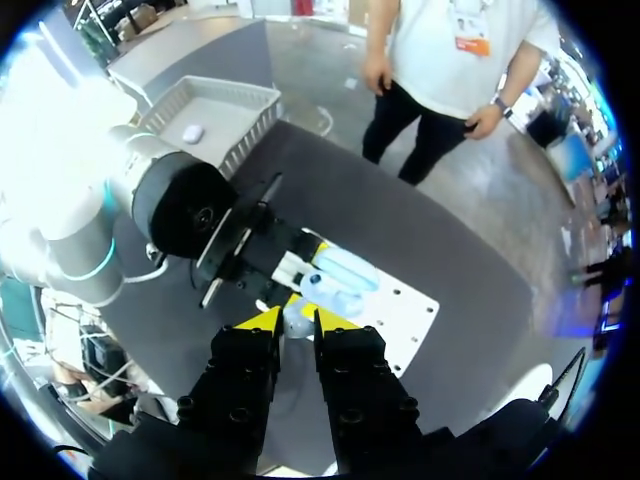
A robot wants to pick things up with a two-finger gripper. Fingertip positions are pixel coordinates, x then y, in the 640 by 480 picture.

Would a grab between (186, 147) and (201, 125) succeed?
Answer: Yes

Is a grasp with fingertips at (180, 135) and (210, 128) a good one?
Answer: Yes

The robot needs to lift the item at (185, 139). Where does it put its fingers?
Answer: [[179, 145], [208, 126]]

